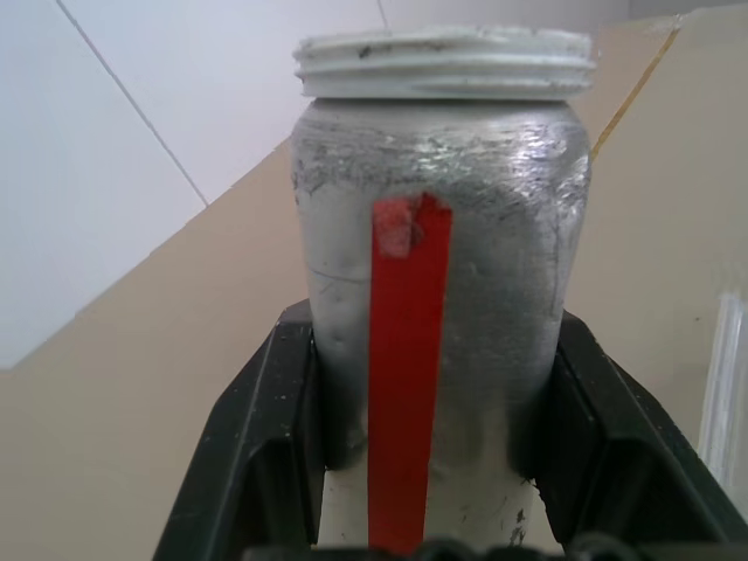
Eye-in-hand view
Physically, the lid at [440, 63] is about 39 millimeters in length.
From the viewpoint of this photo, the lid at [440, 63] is 54 millimeters away.
